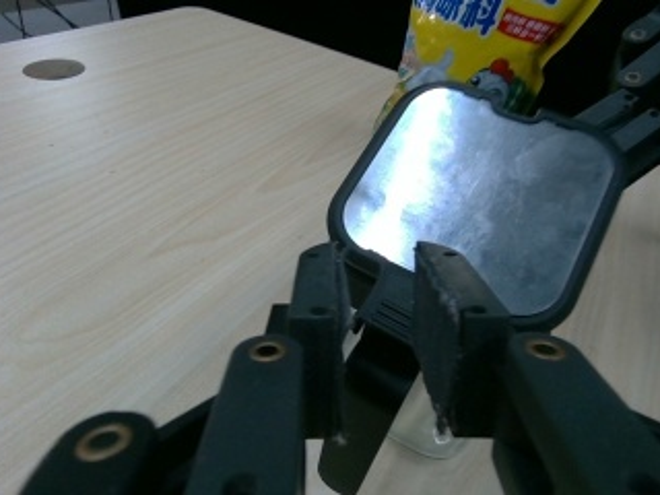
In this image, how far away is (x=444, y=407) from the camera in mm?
79

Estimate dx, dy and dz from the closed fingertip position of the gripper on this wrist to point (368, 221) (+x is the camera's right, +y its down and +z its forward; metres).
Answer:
(-0.001, -0.016, 0.026)

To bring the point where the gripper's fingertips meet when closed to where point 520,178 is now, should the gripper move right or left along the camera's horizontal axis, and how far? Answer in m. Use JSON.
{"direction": "right", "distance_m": 0.048}

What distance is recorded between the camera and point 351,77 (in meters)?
0.46

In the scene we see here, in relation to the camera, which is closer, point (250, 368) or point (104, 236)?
point (250, 368)

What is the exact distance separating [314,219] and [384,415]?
0.570 ft

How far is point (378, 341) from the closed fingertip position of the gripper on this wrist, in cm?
1.6

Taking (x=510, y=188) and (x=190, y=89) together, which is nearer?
(x=510, y=188)

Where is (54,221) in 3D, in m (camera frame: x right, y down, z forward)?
(-0.155, -0.015, 0.255)

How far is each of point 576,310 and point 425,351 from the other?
19.7 centimetres

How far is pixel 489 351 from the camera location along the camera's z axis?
74 mm

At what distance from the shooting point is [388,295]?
0.11 m

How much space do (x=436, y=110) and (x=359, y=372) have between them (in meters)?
0.09

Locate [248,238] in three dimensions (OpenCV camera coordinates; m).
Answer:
(-0.047, -0.005, 0.263)

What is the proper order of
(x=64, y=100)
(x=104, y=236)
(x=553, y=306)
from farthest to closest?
(x=64, y=100)
(x=104, y=236)
(x=553, y=306)

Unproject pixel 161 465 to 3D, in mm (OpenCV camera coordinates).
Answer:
(-23, 30, 62)

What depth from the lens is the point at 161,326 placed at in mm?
211

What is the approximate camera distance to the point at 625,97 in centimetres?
17.3

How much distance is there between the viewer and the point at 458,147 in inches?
5.77

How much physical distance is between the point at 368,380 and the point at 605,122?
0.14 metres

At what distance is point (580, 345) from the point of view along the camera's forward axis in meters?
0.23

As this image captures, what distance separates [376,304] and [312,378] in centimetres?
3.7

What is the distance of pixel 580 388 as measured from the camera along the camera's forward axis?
60mm

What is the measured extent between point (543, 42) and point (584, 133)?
134 mm

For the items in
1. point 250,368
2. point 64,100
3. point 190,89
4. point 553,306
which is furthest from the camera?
point 190,89

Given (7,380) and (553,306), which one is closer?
(553,306)

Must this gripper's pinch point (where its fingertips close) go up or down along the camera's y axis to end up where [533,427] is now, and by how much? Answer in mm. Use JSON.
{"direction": "down", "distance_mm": 17}
